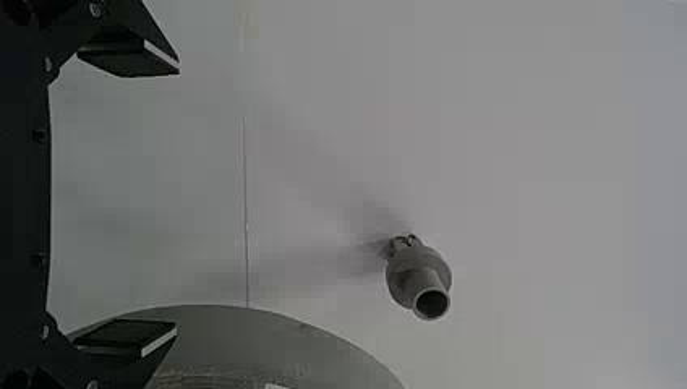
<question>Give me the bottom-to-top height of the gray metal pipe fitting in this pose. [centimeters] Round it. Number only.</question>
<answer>11</answer>
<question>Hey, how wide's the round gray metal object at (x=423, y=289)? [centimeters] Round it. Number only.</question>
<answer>4</answer>
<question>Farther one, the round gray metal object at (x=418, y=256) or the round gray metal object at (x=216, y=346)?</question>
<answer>round gray metal object at (x=418, y=256)</answer>
